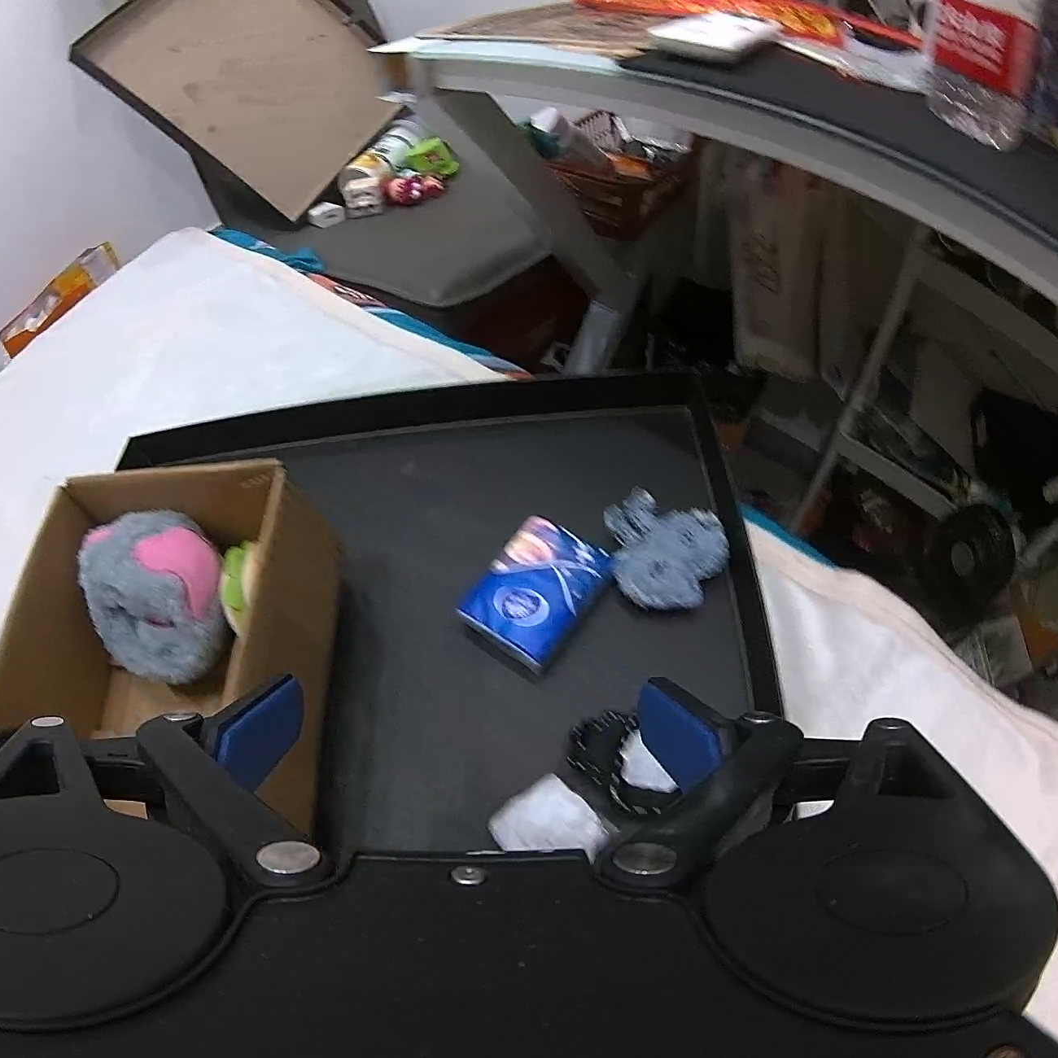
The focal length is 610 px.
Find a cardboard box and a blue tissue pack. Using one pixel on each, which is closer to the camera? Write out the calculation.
Cardboard box: pixel (52, 666), depth ≈ 27.1 cm
Blue tissue pack: pixel (544, 578), depth ≈ 30.5 cm
Comparison: 27.1 < 30.5
Closer: cardboard box
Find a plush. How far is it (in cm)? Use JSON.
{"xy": [147, 570], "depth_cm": 26.8}
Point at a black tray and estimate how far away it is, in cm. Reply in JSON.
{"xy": [422, 479], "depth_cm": 37.7}
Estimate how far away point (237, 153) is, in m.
0.600
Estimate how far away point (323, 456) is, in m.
0.401
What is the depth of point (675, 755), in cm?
10.9
